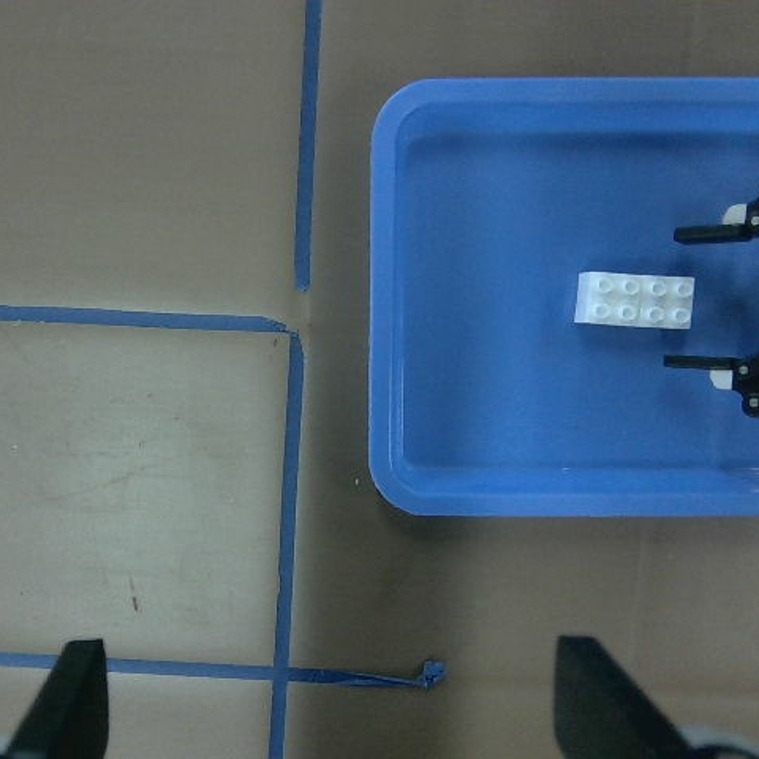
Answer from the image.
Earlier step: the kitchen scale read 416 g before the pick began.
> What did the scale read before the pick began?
416 g
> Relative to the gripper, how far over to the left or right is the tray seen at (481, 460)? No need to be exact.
120 mm to the right, approximately.
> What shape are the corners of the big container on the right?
The container's corners are rounded.
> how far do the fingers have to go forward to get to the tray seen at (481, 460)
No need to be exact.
327 mm along the approach axis.
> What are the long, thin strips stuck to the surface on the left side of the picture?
Strips of adhesive tape
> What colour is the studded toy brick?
White
